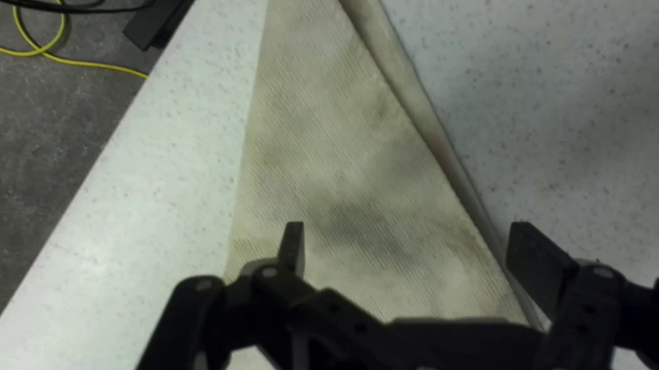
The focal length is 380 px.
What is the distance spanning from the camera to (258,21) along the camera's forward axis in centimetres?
18.9

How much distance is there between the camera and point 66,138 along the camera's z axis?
3.780 ft

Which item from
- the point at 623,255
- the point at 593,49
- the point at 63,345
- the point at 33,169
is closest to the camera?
the point at 593,49

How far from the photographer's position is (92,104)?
1116 mm

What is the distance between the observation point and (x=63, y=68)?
1.09m

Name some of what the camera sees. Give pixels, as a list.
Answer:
- looped yellow cord (82,63)

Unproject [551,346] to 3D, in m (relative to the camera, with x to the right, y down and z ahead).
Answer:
(0.045, 0.033, 0.077)

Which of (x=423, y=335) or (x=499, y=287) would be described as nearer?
(x=423, y=335)

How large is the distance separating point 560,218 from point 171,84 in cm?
22.2

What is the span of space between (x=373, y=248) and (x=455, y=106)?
90 mm

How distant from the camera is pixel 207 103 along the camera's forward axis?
20.4 cm

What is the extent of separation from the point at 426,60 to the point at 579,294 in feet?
0.42

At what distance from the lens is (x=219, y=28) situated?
0.631 ft

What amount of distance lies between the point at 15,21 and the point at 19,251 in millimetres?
733

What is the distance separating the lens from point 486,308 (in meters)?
0.22

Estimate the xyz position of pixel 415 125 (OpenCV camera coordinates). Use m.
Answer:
(0.044, -0.032, 0.198)

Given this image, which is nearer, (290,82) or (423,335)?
(423,335)

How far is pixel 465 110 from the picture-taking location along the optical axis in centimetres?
19.3
